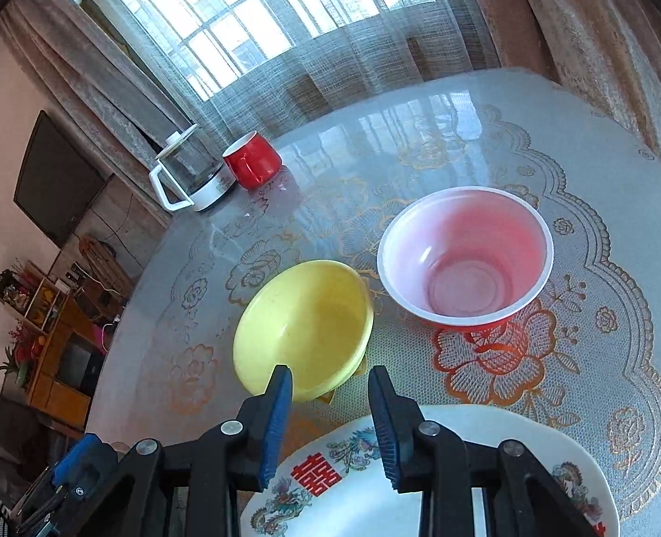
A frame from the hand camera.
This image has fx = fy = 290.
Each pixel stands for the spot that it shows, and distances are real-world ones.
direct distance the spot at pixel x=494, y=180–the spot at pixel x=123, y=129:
109.2 centimetres
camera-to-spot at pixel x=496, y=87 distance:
39.7 centimetres
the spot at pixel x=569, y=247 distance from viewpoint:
17.5 centimetres
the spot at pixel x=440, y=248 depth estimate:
21.5 centimetres
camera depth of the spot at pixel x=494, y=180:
25.9 centimetres
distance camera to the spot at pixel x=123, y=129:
73.4 centimetres
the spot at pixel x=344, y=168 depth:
40.6 centimetres
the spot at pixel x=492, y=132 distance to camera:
31.3 centimetres
